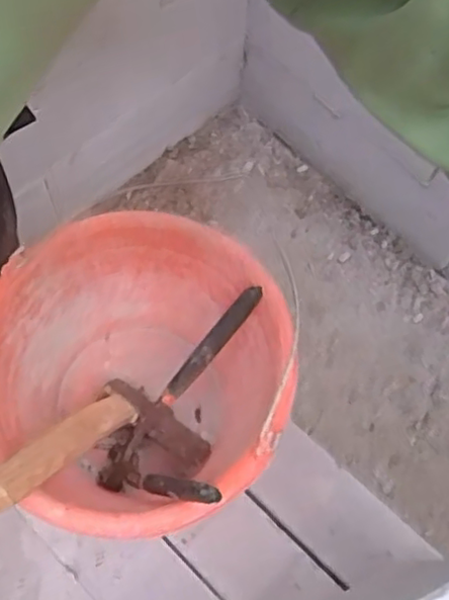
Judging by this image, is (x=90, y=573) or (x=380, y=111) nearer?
(x=380, y=111)

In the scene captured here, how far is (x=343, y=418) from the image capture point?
121.9 centimetres

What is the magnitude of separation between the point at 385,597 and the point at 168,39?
0.940 m

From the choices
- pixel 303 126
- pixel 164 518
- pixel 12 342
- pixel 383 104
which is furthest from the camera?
pixel 303 126

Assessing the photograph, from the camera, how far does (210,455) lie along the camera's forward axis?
24.07 inches

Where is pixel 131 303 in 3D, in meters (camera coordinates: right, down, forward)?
(-0.089, 0.002, 0.633)

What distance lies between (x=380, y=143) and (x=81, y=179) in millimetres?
566

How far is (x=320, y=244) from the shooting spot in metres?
1.331

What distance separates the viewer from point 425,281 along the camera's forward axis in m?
1.304

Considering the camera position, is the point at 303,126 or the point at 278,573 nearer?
the point at 278,573

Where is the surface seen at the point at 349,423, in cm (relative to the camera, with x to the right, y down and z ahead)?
(21.7, 21.4, 121.2)

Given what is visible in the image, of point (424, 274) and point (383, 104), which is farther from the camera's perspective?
point (424, 274)

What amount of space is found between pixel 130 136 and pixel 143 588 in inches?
35.77

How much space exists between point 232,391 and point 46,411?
0.167 metres

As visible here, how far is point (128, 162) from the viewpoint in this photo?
52.19 inches

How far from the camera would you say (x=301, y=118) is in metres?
1.275

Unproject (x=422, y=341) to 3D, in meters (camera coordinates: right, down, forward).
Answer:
(0.363, 0.073, 1.267)

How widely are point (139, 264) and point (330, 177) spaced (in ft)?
2.828

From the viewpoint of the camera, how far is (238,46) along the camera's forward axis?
128.9 cm

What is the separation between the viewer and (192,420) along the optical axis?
0.632 metres

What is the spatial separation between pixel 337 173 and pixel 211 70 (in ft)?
1.080

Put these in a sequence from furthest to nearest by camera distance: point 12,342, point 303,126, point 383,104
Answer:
point 303,126
point 12,342
point 383,104

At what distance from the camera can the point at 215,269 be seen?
0.549 meters
